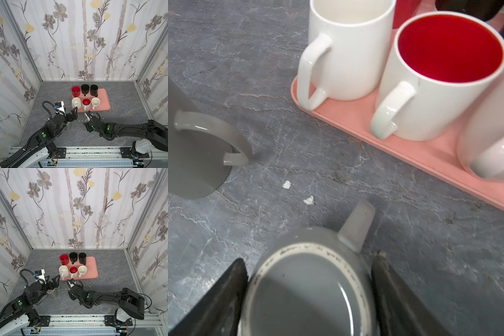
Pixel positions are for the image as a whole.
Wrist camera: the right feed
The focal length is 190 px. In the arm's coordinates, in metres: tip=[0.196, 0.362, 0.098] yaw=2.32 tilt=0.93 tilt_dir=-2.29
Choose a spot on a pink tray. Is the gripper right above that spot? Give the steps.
Pink tray: at (445, 161)
Where the gripper would land: (306, 270)
Error right in the image ~ 0.136 m
Error up in the image ~ 0.092 m
Image right, in the arm's axes = (cos(yaw), sin(yaw)) = (cos(2.32), sin(2.32)) = (-0.681, 0.732)
Image up, in the arm's axes = (-sin(yaw), cos(yaw)) = (-0.732, -0.681)
Move = error right * image right + error up * image up = 0.136 * (-0.681, 0.732) + 0.092 * (-0.732, -0.681) = (-0.160, 0.037) m
Target = tip + move = (0.196, 0.362) + (-0.160, 0.037) = (0.036, 0.399) m
Length of the move = sqrt((-0.160)**2 + 0.037**2) = 0.164 m
Lined up (within 0.02 m)? 0.164 >= 0.02, so no
